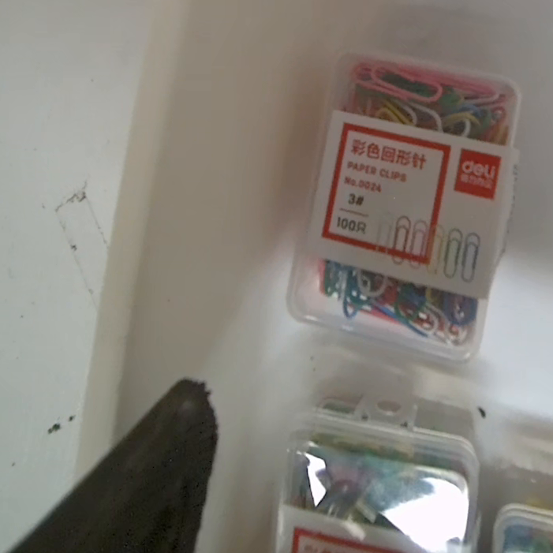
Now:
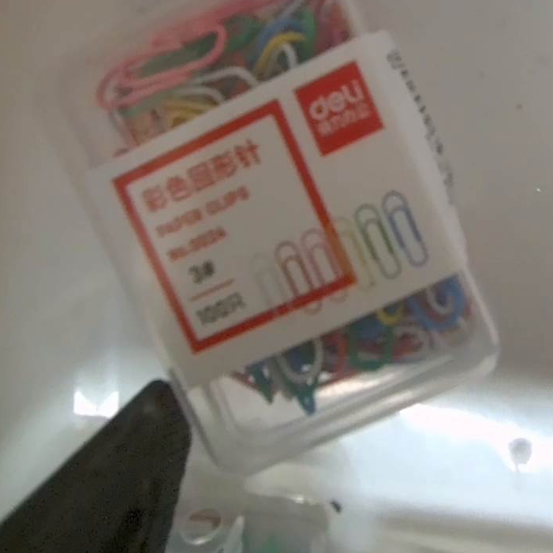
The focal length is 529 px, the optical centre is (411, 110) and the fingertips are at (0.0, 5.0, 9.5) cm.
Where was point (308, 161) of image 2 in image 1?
[445, 187]
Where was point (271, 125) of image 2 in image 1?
[439, 156]
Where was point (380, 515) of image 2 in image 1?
[513, 422]
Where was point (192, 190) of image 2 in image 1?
[379, 157]
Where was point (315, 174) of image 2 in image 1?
[444, 196]
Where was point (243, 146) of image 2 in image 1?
[419, 156]
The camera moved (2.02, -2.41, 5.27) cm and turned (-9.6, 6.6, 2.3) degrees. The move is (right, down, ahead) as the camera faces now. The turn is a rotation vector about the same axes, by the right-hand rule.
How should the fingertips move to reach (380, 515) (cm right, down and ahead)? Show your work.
Match in image 1: (513, 422)
Lens distortion: small
Corrected for the turn = (513, 422) rotated by (9.6, -6.6, -2.3) degrees = (455, 306)
Disparity in y = 306 − 515 = -209 px
Pixels from centre = 306 − 110 = 196 px
Depth = (focal length × move down − pixels from centre × move ahead) ÷ disparity = (529 × (-2.41) − 196 × 5.27) ÷ (-209) = (-1274.89 − 1032.92) ÷ (-209) = -2307.81 ÷ (-209) = 11.0 cm
Right of the camera ≈ -0.6 cm
Down from the camera ≈ 7.9 cm
Offset = (right, down, depth) − fingertips = (-0.6, 7.9, 11.0) − (0.0, 5.0, 9.5) = (-0.6, 2.9, 1.5) cm
Would the fingertips close on that exact spot? no
